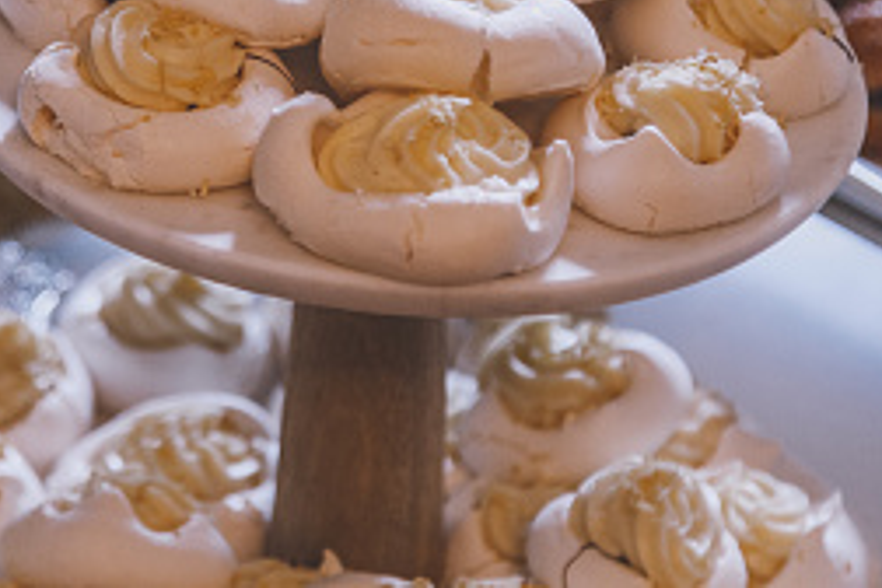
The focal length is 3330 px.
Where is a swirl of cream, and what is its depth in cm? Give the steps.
Location: (425, 145)
Endpoints: (320, 145), (533, 148)
Span in the image = √((533 − 320)² + (148 − 145)²) = 213 px
Actual span ≈ 4.8 cm
Depth = focal length × actual span ÷ span in the image = 3330 × 4.8 ÷ 213 = 75.0 cm
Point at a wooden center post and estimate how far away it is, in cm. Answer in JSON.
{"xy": [355, 351], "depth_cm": 82.8}
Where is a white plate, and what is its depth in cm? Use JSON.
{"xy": [299, 271], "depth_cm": 72.7}
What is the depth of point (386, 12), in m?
0.753
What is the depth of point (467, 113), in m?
0.754
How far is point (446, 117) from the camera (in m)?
0.745
